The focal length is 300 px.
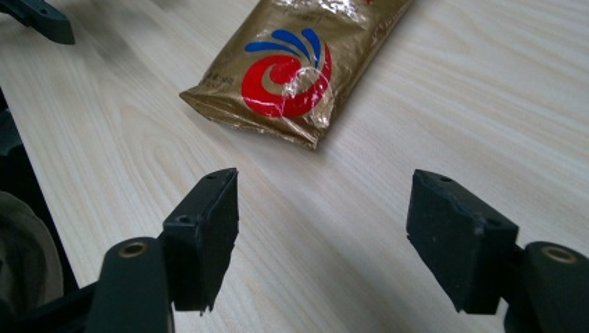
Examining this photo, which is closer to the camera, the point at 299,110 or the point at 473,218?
the point at 473,218

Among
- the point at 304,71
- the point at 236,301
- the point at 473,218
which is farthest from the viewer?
the point at 304,71

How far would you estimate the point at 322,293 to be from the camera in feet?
0.41

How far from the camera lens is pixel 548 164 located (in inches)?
5.14

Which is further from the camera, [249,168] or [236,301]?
[249,168]

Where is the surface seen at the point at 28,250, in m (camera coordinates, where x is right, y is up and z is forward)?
(-0.226, -0.071, 0.255)

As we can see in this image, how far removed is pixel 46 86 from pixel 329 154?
240 mm

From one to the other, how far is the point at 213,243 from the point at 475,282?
0.06 metres

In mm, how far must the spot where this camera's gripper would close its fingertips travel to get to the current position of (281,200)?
41

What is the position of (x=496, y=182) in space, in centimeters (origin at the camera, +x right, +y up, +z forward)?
(9.0, -0.7, 13.2)

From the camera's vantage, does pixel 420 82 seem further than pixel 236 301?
Yes

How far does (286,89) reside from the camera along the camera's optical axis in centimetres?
15.4

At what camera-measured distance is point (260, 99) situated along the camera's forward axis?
0.508 ft

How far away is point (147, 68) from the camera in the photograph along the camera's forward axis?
22.2 centimetres

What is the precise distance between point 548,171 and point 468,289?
0.318 feet

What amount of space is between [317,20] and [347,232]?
12.0cm

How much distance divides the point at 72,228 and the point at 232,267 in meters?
0.10

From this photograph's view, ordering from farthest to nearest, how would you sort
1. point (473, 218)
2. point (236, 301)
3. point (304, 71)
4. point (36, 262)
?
point (36, 262)
point (304, 71)
point (236, 301)
point (473, 218)

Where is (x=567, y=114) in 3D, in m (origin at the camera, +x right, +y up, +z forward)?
(0.127, 0.025, 0.139)

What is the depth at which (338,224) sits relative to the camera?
0.14m

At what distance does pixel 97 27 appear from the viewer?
0.27 meters

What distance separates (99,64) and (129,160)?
0.361ft

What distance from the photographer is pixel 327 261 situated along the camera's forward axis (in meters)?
0.13

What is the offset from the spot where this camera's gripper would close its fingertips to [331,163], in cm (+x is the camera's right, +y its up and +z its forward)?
(1.0, 1.0, 4.1)

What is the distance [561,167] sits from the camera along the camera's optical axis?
0.13 m

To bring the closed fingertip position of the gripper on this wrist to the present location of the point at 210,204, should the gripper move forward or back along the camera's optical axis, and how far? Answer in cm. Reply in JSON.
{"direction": "back", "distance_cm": 3.6}

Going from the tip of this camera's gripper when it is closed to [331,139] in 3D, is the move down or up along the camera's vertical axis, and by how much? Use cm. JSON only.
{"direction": "up", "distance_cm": 2.3}
